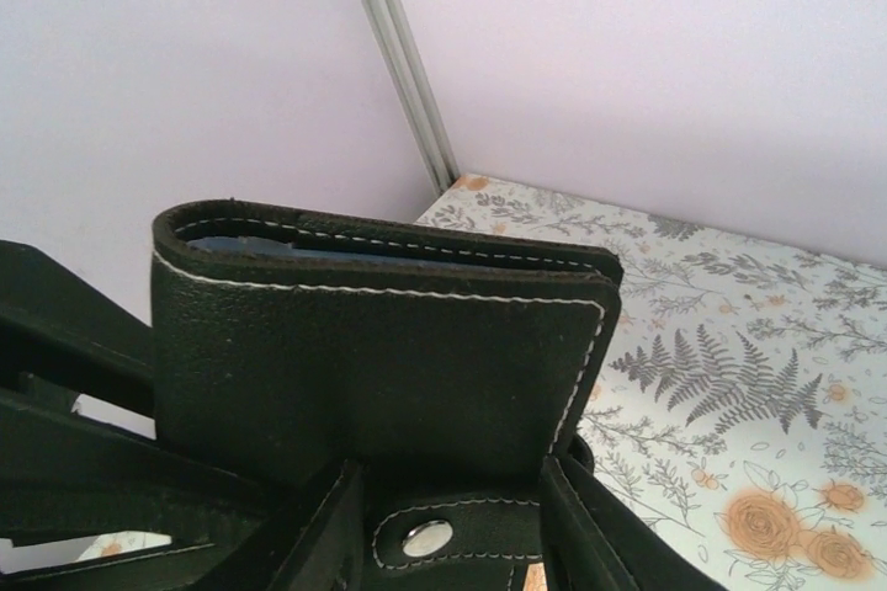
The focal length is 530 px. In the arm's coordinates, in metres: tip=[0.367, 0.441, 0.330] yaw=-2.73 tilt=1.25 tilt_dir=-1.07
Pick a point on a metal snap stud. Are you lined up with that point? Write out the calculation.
Metal snap stud: pixel (429, 536)
Going straight down, the gripper lands at: (458, 488)
Error right in the picture: about -0.007 m
Error up in the picture: about -0.006 m
Picture right, in the arm's axes = (cos(yaw), sin(yaw)) = (cos(-2.73), sin(-2.73)) = (-0.916, -0.400)
Picture up, in the arm's axes = (-sin(yaw), cos(yaw)) = (0.400, -0.916)
Move = error right * picture right + error up * picture up = -0.007 * (-0.916, -0.400) + (-0.006) * (0.400, -0.916) = (0.004, 0.008) m
New position = tip + move = (0.367, 0.441) + (0.004, 0.008) = (0.371, 0.449) m
Distance to move = sqrt(0.004^2 + 0.008^2) = 0.009 m
Lined up (within 0.02 m)? 0.009 < 0.02, so yes
